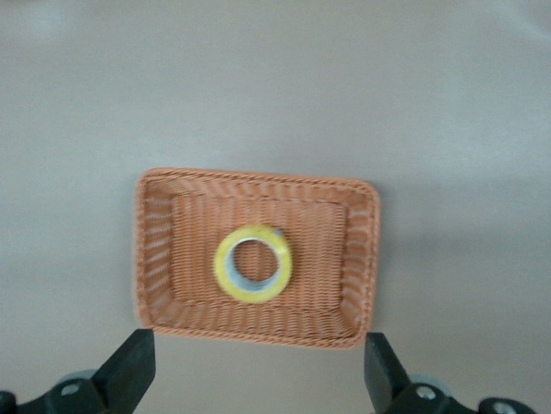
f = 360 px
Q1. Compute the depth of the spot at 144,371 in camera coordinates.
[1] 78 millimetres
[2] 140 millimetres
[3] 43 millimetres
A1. 2

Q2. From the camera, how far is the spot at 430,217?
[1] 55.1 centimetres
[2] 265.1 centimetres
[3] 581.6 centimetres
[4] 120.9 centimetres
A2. 1

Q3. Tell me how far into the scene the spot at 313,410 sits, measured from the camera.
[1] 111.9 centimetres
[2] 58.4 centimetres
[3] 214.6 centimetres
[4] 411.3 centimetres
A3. 2

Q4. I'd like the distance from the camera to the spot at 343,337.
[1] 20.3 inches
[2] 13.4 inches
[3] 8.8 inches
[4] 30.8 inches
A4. 1

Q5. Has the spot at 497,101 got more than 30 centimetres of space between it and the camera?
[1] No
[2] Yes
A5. 2

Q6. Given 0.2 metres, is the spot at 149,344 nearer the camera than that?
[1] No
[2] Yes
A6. 2

